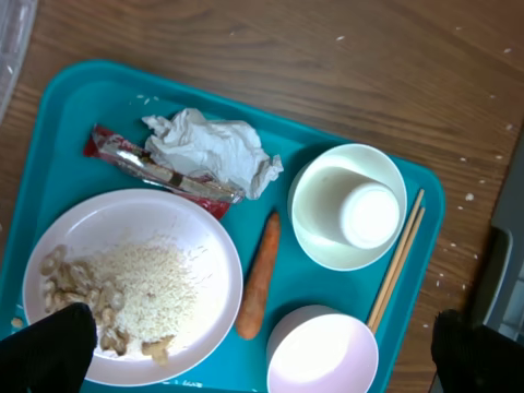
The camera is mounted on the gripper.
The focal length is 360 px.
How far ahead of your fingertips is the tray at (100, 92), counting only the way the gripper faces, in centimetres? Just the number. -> 24.1
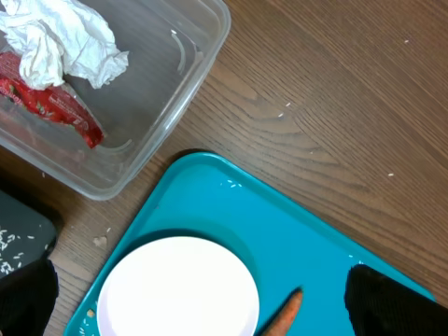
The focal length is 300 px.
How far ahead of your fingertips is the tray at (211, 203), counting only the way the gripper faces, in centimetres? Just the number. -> 23.2
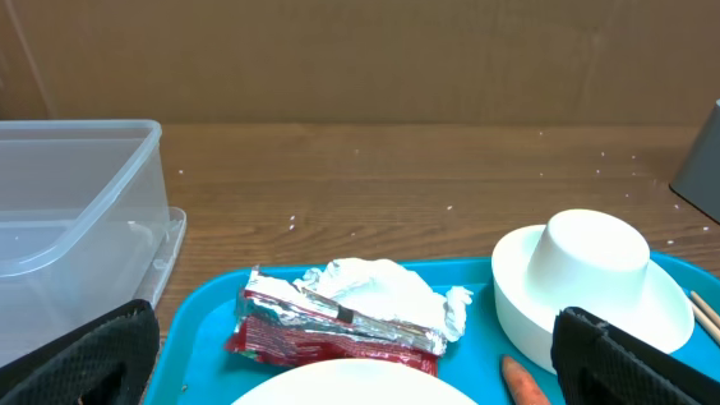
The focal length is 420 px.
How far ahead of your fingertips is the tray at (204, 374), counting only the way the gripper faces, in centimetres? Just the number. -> 11.0
